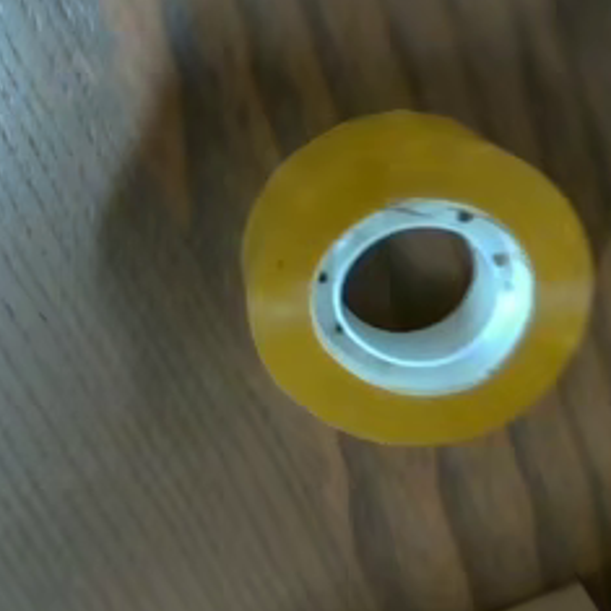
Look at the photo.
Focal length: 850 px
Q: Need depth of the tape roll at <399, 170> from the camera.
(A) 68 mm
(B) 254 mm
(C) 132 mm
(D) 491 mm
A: C
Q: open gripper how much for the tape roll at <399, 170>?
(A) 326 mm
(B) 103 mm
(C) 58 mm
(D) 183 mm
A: C
